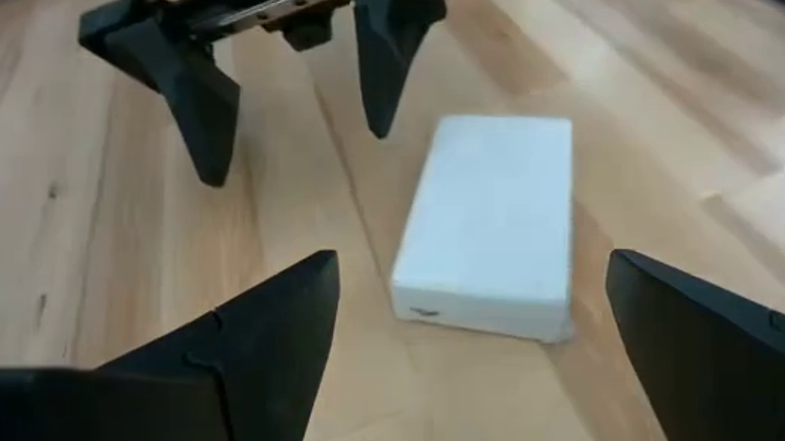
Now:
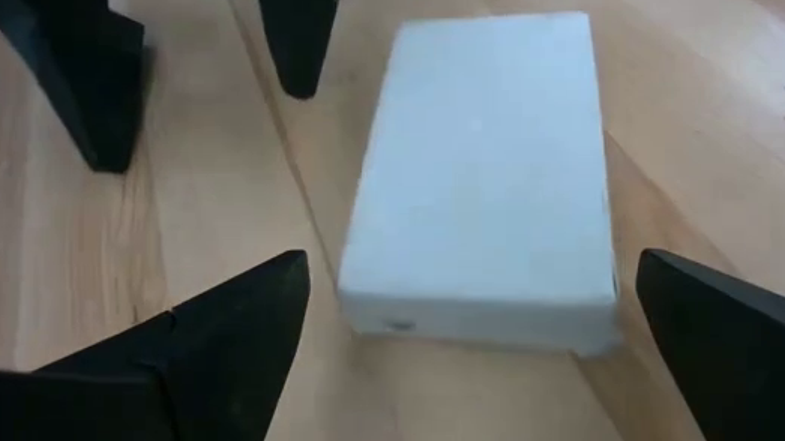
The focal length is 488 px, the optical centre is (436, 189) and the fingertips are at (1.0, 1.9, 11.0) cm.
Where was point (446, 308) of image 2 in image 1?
[461, 301]
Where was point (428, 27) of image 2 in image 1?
[462, 118]
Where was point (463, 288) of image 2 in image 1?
[472, 288]
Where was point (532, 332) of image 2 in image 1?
[514, 322]
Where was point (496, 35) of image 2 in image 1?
[507, 126]
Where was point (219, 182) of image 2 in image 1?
[305, 212]
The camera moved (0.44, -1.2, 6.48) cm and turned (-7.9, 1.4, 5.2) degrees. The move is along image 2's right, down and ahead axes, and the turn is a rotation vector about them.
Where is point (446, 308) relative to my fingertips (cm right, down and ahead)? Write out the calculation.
In image 1: (461, 301)
Lens distortion: small
With the camera's turn undone = (461, 301) rotated by (7.9, -1.4, -5.2) degrees = (455, 230)
Shift in y = 230 - 308 = -78 px
Pixels from centre = 230 - 189 = 41 px
Depth = (focal length × move down - pixels from centre × move ahead) / shift = (488 × (-1.2) - 41 × 6.48) / (-78) = (-585.6 - 265.68) / (-78) = -851.28 / (-78) = 10.9 cm
Right of the camera = (x - centre x) × depth / focal length = (446 - 436) × 10.9 / 488 = 0.2 cm
Down from the camera = (y - centre y) × depth / focal length = (308 - 189) × 10.9 / 488 = 2.7 cm
Offset = (right, down, depth) - fingertips = (0.2, 2.7, 10.9) - (1.0, 1.9, 11.0) = (-0.8, 0.8, -0.1) cm
Would closing now pinch that exact spot? yes
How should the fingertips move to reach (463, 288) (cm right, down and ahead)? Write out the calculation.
In image 1: (472, 288)
Lens distortion: small
With the camera's turn undone = (472, 288) rotated by (7.9, -1.4, -5.2) degrees = (465, 216)
Shift in y = 216 - 288 = -72 px
Pixels from centre = 216 - 189 = 27 px
Depth = (focal length × move down - pixels from centre × move ahead) / shift = (488 × (-1.2) - 27 × 6.48) / (-72) = (-585.6 - 174.96) / (-72) = -760.56 / (-72) = 10.6 cm
Right of the camera = (x - centre x) × depth / focal length = (463 - 436) × 10.6 / 488 = 0.6 cm
Down from the camera = (y - centre y) × depth / focal length = (288 - 189) × 10.6 / 488 = 2.2 cm
Offset = (right, down, depth) - fingertips = (0.6, 2.2, 10.6) - (1.0, 1.9, 11.0) = (-0.4, 0.3, -0.4) cm
Would closing now pinch that exact spot? yes
